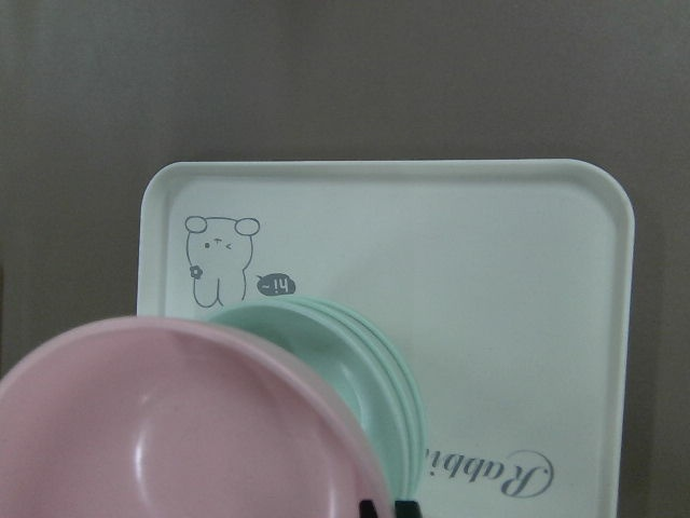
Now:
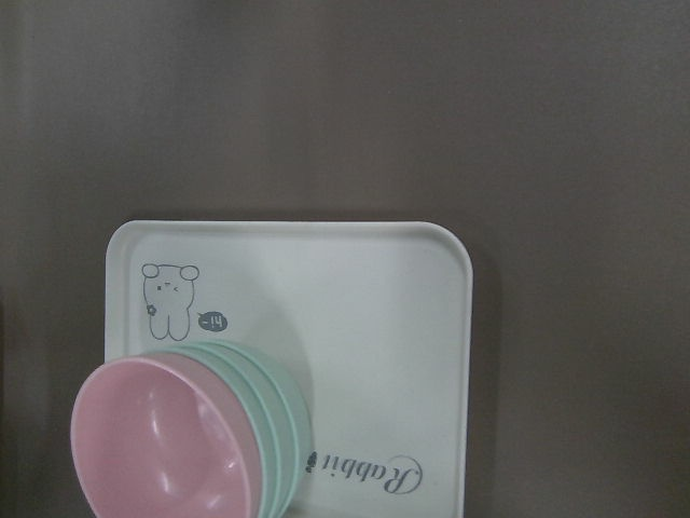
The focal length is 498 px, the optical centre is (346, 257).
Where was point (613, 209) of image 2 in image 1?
out of view
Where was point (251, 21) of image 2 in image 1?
out of view
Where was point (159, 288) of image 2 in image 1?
[206, 246]
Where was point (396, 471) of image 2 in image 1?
[518, 469]
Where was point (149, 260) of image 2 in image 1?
[194, 212]
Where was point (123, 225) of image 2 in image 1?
[163, 168]
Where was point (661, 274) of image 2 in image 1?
out of view
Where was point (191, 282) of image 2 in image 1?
[249, 237]
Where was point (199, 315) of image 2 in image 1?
[259, 278]
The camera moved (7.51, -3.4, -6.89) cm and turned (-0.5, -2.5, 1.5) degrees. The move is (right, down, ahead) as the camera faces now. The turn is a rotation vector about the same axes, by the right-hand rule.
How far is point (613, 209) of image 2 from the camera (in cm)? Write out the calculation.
Same point in image 1: out of view, so can't triangulate
Depth by eye ~ 28.6 cm
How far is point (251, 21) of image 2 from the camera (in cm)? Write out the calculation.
Same point in image 1: out of view, so can't triangulate
Depth by eye ~ 37.8 cm
